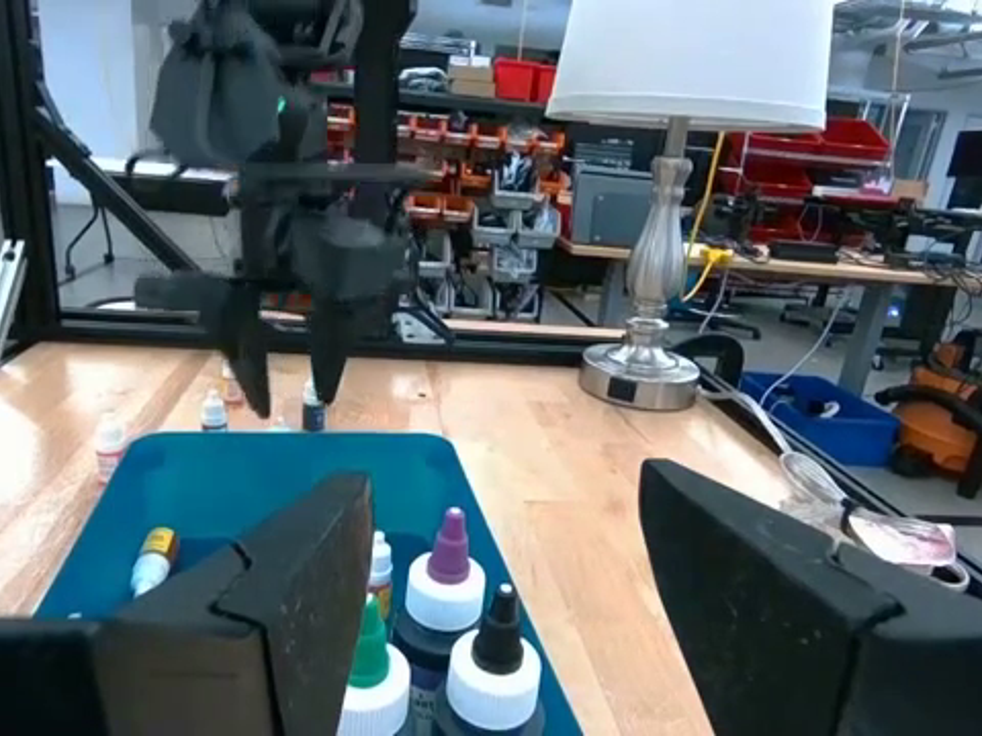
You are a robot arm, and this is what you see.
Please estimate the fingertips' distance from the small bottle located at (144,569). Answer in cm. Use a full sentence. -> The Euclidean distance from the gripper fingertips to the small bottle located at (144,569) is 30.5 centimeters.
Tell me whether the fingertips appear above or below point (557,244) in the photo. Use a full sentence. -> The fingertips appear below point (557,244) in the photo.
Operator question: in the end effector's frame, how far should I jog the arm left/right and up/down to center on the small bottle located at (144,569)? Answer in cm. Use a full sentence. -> The gripper should go 16.9 centimeters to the left and 16.5 centimeters down.
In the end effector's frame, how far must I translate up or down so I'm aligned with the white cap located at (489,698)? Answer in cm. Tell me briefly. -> You'd move 9.9 centimeters down.
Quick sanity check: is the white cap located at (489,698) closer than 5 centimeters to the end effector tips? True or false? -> false
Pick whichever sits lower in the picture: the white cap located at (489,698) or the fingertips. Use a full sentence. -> The white cap located at (489,698) is lower in the picture.
